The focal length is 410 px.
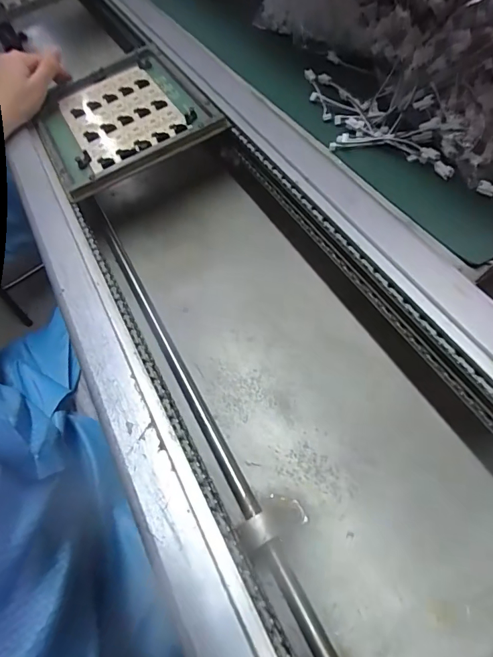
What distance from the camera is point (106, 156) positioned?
48.3 centimetres

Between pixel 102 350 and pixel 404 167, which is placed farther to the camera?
pixel 404 167

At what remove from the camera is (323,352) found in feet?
1.423

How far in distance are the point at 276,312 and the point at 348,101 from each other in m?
0.245

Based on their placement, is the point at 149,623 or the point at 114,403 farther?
the point at 149,623

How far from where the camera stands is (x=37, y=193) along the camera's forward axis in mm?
448

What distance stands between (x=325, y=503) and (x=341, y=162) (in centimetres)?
33.2

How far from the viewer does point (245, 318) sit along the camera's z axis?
1.549 ft

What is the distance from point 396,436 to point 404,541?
0.086 metres

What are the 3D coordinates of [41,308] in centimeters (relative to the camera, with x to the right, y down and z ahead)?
(-63.3, -6.3, 125.9)

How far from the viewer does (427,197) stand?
1.240ft

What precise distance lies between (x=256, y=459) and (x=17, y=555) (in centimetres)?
20.6

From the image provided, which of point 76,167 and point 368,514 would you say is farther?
point 76,167

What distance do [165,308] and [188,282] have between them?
4.9 centimetres

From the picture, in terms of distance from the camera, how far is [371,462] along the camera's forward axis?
1.219ft

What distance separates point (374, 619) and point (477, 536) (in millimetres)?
105

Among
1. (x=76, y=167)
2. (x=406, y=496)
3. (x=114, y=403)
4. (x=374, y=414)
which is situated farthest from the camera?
(x=76, y=167)

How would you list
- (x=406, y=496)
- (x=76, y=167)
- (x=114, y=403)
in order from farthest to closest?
(x=76, y=167) > (x=406, y=496) > (x=114, y=403)

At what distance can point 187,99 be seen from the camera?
20.02 inches

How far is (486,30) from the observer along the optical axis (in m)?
0.386

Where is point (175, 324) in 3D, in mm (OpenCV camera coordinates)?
(-83, -5, 477)

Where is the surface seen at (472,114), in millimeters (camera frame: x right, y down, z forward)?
(213, -201, 384)

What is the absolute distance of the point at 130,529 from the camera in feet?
1.527
